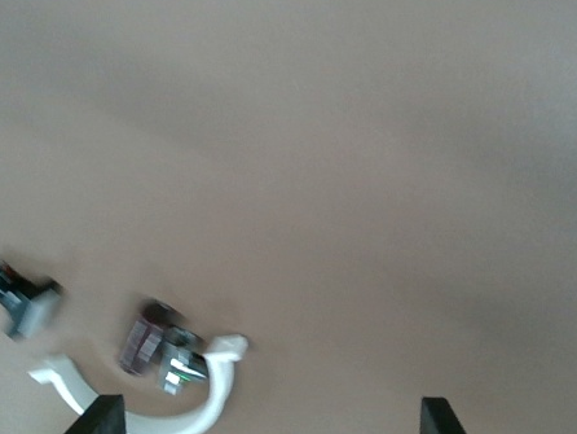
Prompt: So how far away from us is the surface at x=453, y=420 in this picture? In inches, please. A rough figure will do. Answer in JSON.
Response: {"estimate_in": 5}

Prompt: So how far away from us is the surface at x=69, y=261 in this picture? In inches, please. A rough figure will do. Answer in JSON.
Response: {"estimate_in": 17}

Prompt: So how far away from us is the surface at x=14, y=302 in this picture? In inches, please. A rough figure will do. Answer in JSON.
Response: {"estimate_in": 17}

